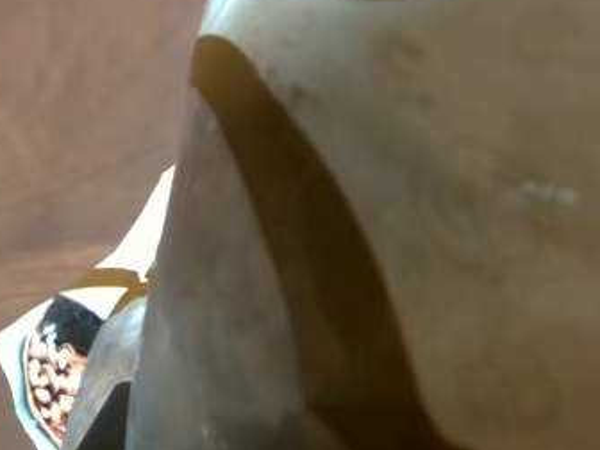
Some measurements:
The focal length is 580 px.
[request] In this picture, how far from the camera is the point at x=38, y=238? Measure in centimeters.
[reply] approximately 35.7 cm
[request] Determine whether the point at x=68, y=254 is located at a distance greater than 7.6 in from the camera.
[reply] yes
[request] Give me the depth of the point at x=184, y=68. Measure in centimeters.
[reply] approximately 34.5 cm
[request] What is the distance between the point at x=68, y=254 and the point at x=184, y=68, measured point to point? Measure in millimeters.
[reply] approximately 137 mm
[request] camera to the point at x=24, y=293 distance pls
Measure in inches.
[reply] approximately 14.1 in
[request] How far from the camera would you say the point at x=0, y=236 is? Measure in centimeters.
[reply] approximately 36.2 cm
